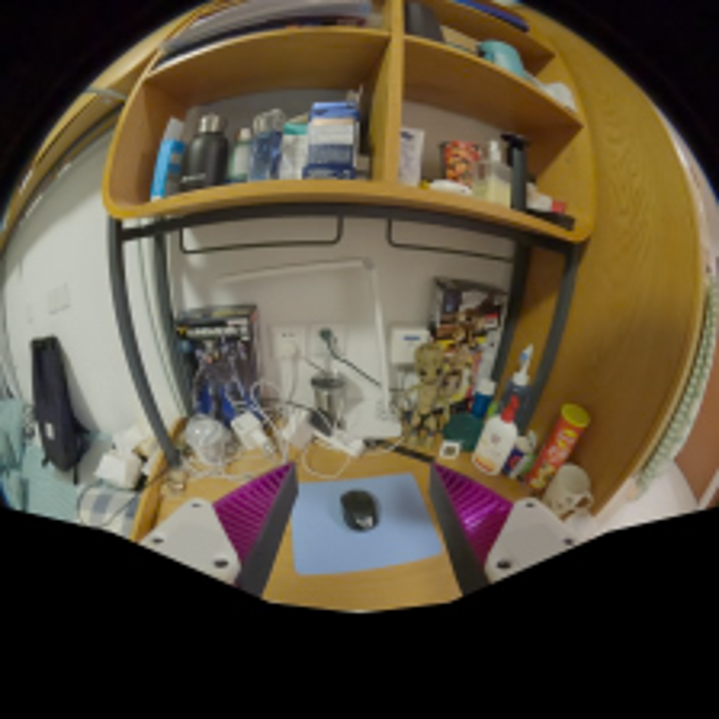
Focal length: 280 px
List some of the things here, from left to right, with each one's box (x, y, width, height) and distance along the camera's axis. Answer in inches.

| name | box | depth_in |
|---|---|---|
| black water bottle | [180, 112, 48, 81] | 10.0 |
| white desk lamp | [218, 257, 183, 183] | 28.1 |
| blue mouse pad | [292, 475, 151, 100] | 17.8 |
| blue white box | [302, 103, 58, 77] | 10.4 |
| black computer mouse | [340, 491, 39, 39] | 17.7 |
| red snack cup | [440, 141, 41, 48] | 15.4 |
| white bottle | [472, 398, 48, 77] | 20.4 |
| black water bottle | [501, 132, 29, 80] | 12.7 |
| red snack cup | [526, 404, 65, 87] | 16.4 |
| white mug | [542, 465, 52, 52] | 17.4 |

